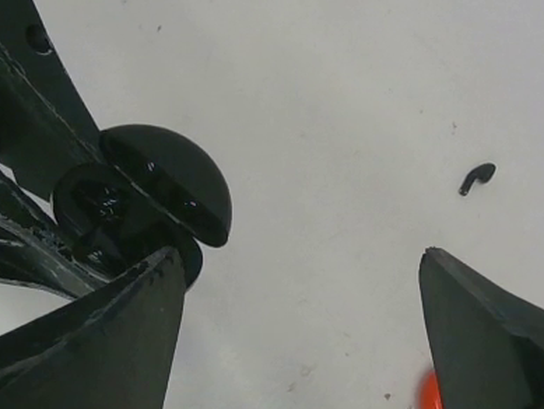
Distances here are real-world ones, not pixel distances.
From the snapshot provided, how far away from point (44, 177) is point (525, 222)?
0.33m

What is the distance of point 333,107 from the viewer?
406 millimetres

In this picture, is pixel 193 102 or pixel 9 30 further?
pixel 193 102

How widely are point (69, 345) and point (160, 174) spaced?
0.08 metres

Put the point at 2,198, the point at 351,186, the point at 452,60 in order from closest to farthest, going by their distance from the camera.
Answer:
the point at 2,198, the point at 351,186, the point at 452,60

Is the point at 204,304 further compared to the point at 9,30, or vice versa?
the point at 204,304

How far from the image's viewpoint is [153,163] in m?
0.15

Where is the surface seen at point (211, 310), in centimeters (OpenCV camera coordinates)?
(-3.7, 6.5, 34.2)

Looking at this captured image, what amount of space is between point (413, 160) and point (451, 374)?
297mm

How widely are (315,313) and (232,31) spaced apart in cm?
22.1

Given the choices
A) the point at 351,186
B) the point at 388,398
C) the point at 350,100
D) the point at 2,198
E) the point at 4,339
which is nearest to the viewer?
the point at 4,339

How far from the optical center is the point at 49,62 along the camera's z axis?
17.1 cm

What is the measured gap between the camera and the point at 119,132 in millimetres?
159

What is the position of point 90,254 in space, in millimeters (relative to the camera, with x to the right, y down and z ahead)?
(-53, 14, 162)

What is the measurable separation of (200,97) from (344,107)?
0.350 ft

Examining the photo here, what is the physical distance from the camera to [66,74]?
0.574 feet

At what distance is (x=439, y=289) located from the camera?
127 millimetres

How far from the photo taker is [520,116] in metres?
0.43

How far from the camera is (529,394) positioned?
0.251 ft

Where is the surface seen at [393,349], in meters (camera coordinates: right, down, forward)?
(0.078, 0.093, 0.347)

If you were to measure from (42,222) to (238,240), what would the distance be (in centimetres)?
20.2

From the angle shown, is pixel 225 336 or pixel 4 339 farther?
pixel 225 336

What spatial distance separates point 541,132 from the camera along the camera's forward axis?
42.3 cm
